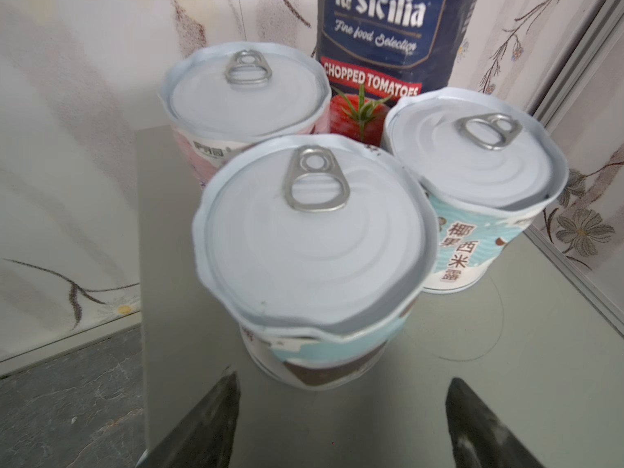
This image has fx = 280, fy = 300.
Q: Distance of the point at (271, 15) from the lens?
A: It's 0.290 m away.
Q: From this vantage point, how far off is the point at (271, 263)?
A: Around 0.078 m.
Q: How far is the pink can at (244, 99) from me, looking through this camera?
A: I'd say 0.123 m.
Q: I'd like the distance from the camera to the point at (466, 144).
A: It's about 0.108 m away.
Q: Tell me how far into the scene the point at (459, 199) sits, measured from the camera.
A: Estimated at 0.092 m.
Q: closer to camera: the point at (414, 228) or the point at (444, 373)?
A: The point at (414, 228) sits closer.
